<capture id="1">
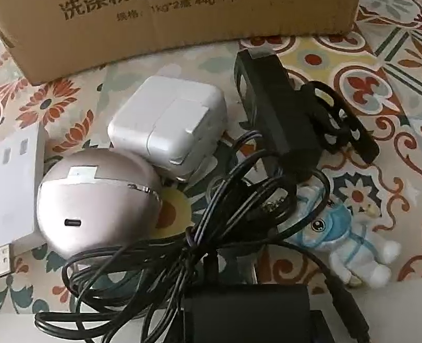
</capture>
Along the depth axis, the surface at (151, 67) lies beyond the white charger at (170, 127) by 2.7 inches.
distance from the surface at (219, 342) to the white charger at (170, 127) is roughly 3.4 inches
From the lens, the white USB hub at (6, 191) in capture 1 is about 5.9 inches away.
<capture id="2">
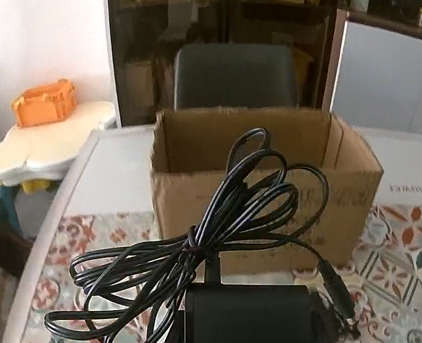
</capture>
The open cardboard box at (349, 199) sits 11.8 inches from the camera.
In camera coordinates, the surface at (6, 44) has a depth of 53.2 inches.
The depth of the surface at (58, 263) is 15.5 inches.
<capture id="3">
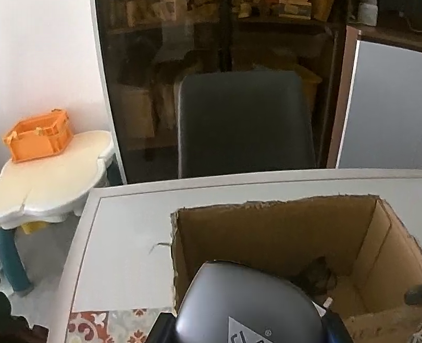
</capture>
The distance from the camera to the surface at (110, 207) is 23.0 inches.
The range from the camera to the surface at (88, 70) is 53.4 inches.
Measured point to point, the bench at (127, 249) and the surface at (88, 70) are 44.8 inches apart.
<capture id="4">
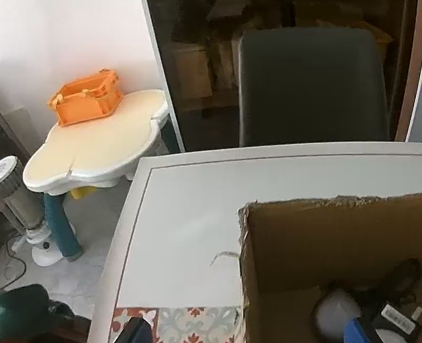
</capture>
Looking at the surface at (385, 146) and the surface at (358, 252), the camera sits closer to the surface at (358, 252).
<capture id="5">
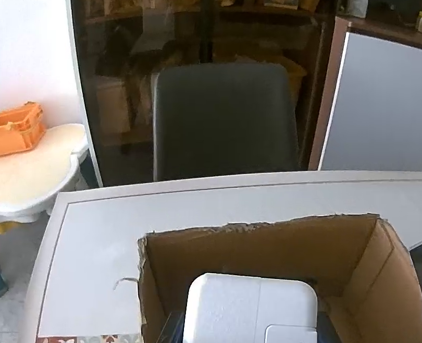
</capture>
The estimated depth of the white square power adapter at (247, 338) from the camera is 3.5 inches.
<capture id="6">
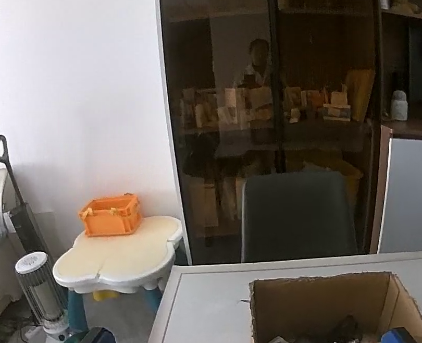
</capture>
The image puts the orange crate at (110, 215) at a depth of 60.2 inches.
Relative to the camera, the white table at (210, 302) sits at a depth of 25.3 inches.
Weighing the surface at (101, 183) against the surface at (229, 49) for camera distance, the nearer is the surface at (229, 49).
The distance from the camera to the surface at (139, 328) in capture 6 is 58.9 inches.
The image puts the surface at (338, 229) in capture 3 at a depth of 13.6 inches.
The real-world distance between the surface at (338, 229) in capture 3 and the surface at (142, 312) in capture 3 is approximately 10.7 inches.
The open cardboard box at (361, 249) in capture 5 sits 12.1 inches from the camera.
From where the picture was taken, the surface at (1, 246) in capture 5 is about 55.2 inches away.
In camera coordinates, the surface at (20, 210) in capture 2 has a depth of 63.4 inches.
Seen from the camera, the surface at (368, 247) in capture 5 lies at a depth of 11.9 inches.
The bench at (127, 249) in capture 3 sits 19.3 inches from the camera.
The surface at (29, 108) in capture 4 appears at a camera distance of 60.8 inches.
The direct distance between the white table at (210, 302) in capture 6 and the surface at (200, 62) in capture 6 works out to 37.5 inches.
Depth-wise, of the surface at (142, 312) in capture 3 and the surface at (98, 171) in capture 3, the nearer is the surface at (142, 312) in capture 3.
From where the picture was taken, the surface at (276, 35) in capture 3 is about 44.9 inches away.
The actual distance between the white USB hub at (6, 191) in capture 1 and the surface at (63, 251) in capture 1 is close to 2.5 inches.
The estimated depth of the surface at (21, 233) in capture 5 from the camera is 57.9 inches.
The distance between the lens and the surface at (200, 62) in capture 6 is 49.6 inches.
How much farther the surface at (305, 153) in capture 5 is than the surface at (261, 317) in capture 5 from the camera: 47.4 inches.
